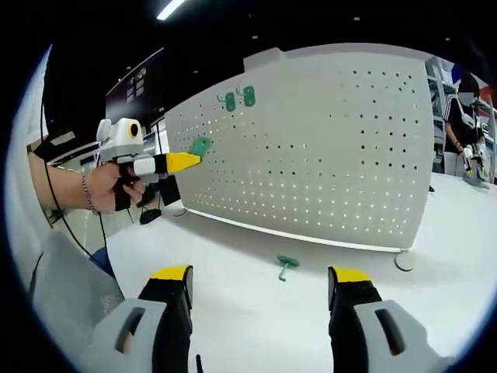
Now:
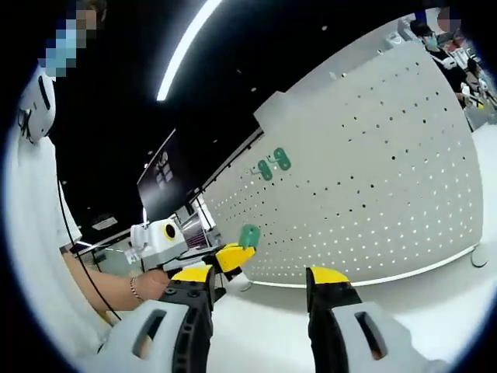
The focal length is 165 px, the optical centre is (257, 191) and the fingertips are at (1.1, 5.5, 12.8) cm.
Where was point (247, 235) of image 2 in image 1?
[198, 146]
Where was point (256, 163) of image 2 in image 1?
[225, 94]
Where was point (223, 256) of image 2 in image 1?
[172, 156]
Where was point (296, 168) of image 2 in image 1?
[259, 109]
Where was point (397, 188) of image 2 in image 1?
[356, 173]
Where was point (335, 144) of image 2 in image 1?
[307, 110]
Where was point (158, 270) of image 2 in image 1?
[112, 164]
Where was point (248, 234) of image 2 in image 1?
[199, 145]
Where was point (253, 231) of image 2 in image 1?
[205, 143]
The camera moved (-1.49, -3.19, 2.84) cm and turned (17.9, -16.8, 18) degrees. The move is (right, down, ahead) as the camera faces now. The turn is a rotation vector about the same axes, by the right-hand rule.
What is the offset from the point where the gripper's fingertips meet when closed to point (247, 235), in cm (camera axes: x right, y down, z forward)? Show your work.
In image 1: (198, 146)
Lens distortion: too large to triangulate
Estimated depth ≈ 20.7 cm
Right of the camera ≈ -1.4 cm
Down from the camera ≈ 5.8 cm
Offset = (right, down, depth) − fingertips = (-1.4, 5.8, 20.7) − (1.1, 5.5, 12.8) = (-2.5, 0.3, 7.9) cm
Would closing now pinch that exact spot? no
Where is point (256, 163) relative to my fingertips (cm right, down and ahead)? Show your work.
In image 1: (225, 94)
Lens distortion: too large to triangulate
Estimated depth ≈ 35.4 cm
Right of the camera = (x − centre x) × depth ÷ focal length = (256 − 257) × 35.4 ÷ 165 = -0.2 cm
Down from the camera = (y − centre y) × depth ÷ focal length = (163 − 191) × 35.4 ÷ 165 = -6.0 cm
Offset = (right, down, depth) − fingertips = (-0.2, -6.0, 35.4) − (1.1, 5.5, 12.8) = (-1.3, -11.5, 22.6) cm
Would closing now pinch that exact spot? no
